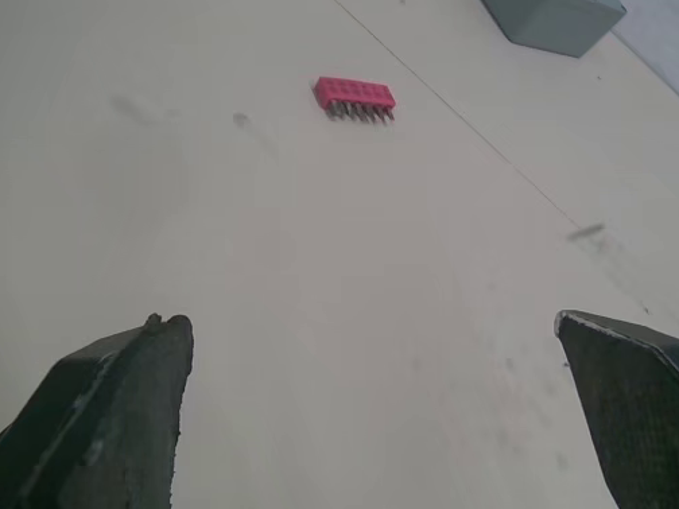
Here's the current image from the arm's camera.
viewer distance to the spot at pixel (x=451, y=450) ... 19.9 centimeters.
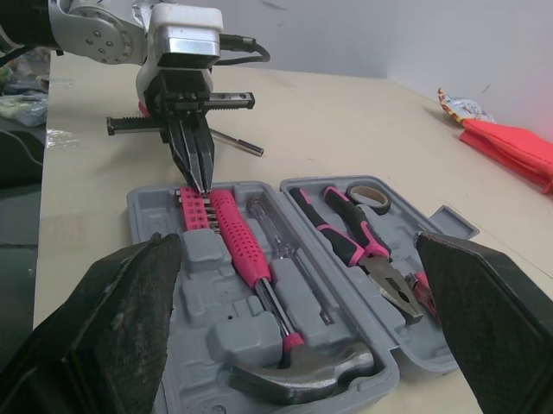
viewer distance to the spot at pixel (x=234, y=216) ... 25.3 centimeters.
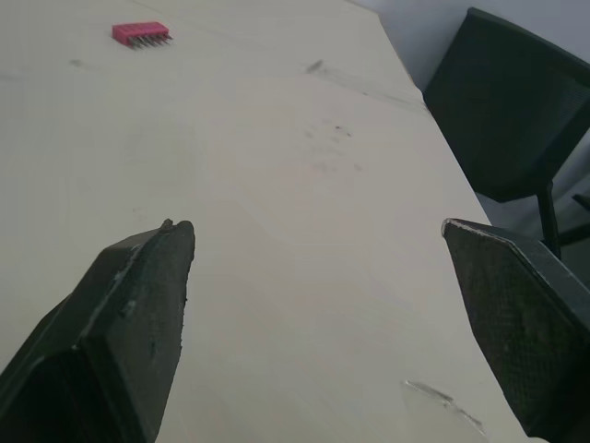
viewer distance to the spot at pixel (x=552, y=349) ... 6.0 centimeters.
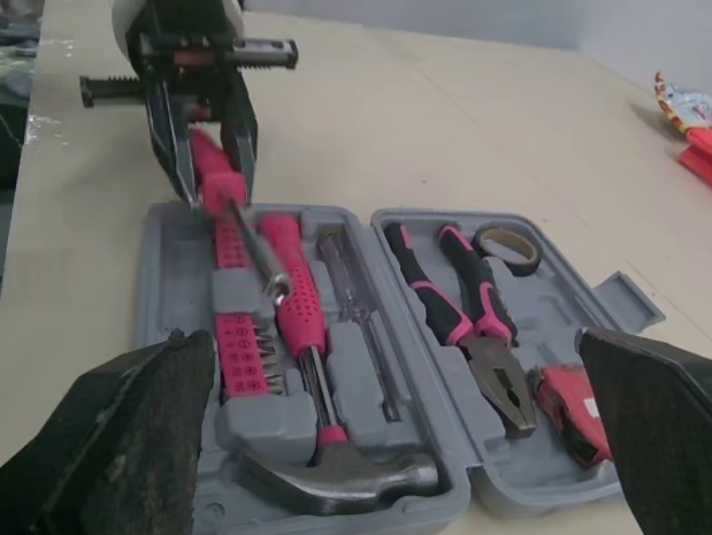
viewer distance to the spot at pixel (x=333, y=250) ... 29.3 centimeters.
